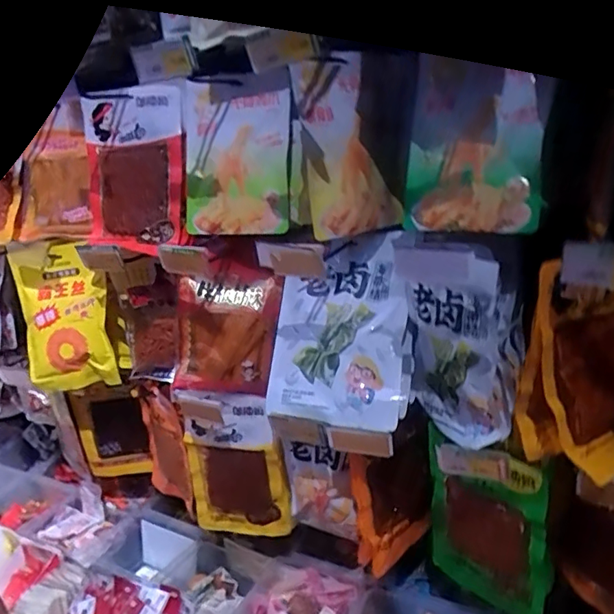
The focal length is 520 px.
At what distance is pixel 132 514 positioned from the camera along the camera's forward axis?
4.070 ft

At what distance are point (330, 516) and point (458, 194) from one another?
0.555m

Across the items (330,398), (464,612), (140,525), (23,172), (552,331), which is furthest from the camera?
(140,525)

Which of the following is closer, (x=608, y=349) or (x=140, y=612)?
(x=608, y=349)

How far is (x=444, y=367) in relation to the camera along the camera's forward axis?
69.3 cm

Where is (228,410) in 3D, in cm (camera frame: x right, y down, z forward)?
(-13.2, 17.4, 88.4)

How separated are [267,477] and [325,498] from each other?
0.110 metres

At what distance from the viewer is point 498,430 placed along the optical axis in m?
0.658

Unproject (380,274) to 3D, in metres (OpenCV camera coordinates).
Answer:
(0.106, -0.047, 0.760)

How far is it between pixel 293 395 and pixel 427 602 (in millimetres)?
484

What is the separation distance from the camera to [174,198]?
0.843 metres

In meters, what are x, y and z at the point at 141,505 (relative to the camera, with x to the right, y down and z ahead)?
(-0.394, 0.470, 1.245)

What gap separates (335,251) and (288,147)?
0.557 feet

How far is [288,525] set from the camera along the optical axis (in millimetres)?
961

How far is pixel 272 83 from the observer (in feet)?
2.544

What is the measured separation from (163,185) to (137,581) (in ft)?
2.433

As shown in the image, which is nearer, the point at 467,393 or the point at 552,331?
the point at 552,331

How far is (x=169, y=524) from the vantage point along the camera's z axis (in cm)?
118.4

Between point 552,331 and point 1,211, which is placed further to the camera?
point 1,211

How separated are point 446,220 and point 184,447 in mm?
614

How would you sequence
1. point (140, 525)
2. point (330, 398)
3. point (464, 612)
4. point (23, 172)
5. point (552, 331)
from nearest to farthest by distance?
1. point (552, 331)
2. point (330, 398)
3. point (464, 612)
4. point (23, 172)
5. point (140, 525)

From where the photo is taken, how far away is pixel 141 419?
3.598ft

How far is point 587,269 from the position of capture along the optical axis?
1.663ft
